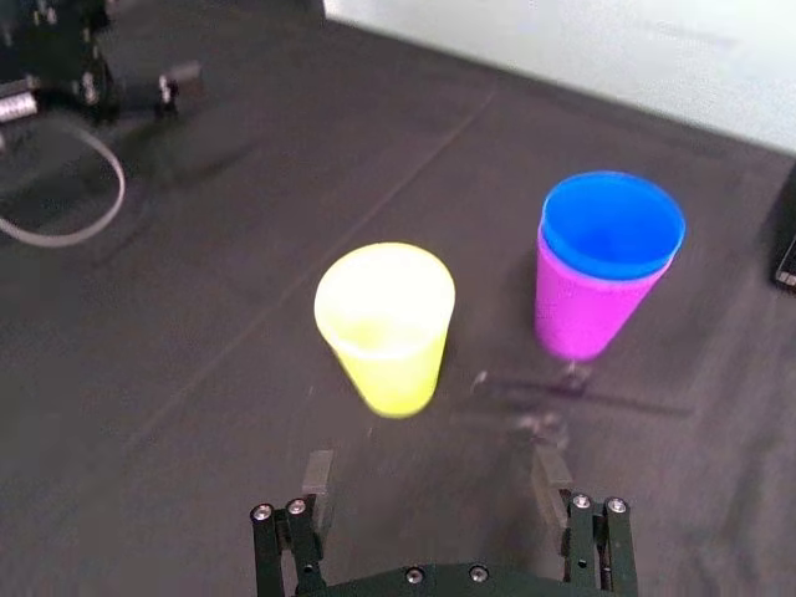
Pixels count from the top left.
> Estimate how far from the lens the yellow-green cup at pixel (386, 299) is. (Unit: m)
0.260 m.
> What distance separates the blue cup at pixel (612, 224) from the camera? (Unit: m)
0.264 m.
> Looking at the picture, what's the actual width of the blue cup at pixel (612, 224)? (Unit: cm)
6.3 cm.
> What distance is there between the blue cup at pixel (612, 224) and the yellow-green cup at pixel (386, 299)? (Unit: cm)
12.9 cm.
